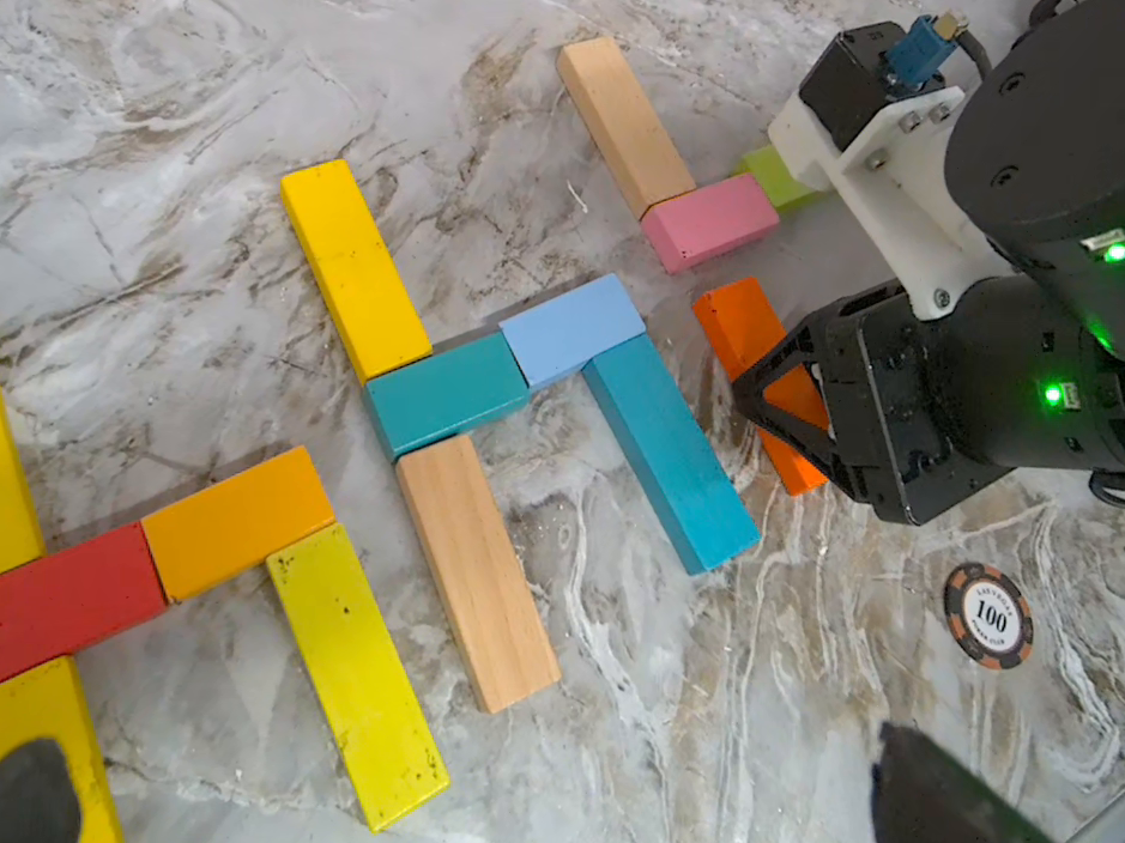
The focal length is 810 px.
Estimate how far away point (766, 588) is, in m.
0.328
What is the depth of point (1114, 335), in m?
0.175
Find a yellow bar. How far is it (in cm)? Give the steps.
Pixel: (344, 641)
Opposite edges: (318, 693), (400, 659)
Size in the image = √((400 - 318)² + (693 - 659)²) = 89 px
Real size ≈ 2.8 cm
Distance from the camera = focal length · real size / size in the image = 810 · 2.8 / 89 = 25.5 cm
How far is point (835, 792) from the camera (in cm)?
30.2
